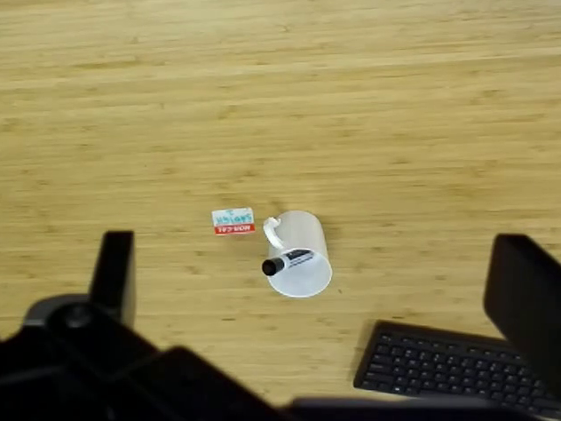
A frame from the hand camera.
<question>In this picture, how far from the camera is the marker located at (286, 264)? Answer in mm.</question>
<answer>approximately 738 mm</answer>
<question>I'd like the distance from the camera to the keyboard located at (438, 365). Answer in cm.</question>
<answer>approximately 95.9 cm</answer>
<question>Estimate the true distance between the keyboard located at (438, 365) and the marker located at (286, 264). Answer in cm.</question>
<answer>approximately 34.2 cm</answer>
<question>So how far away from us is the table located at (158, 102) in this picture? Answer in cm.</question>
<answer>approximately 73.2 cm</answer>
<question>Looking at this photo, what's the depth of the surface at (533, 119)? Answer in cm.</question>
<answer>approximately 75.3 cm</answer>
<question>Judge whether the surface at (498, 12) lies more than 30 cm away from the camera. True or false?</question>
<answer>true</answer>
